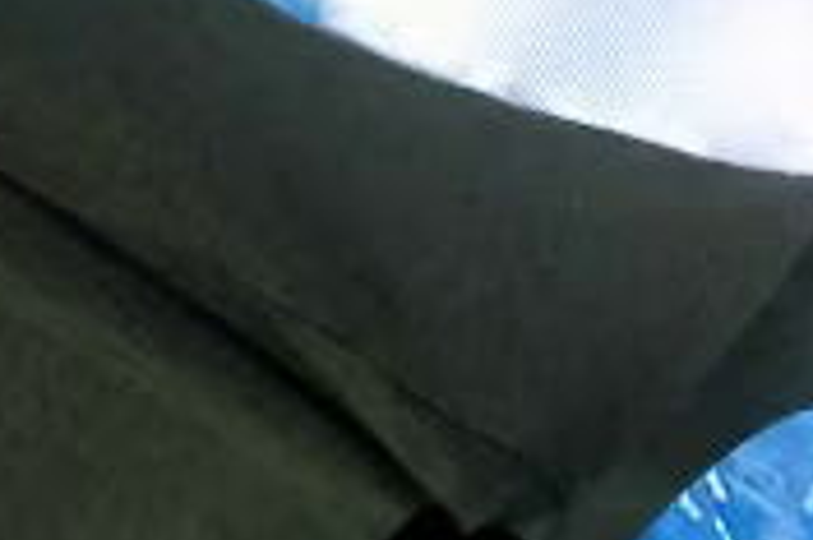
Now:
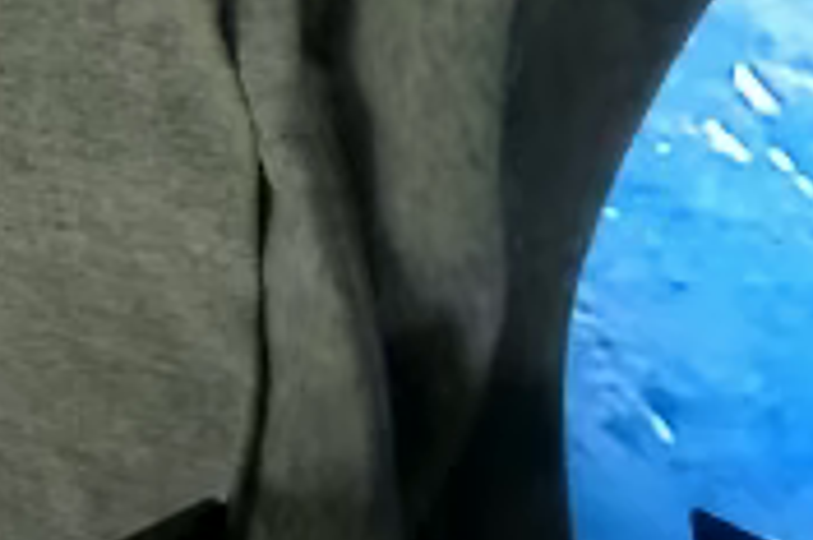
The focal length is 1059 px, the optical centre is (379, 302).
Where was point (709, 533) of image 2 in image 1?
on the gripper
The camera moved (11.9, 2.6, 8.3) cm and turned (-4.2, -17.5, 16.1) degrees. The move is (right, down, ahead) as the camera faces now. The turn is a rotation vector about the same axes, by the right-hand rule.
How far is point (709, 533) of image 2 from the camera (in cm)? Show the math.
In image 1: it moves with the camera, so can't triangulate
Depth by eye ≈ 15.1 cm
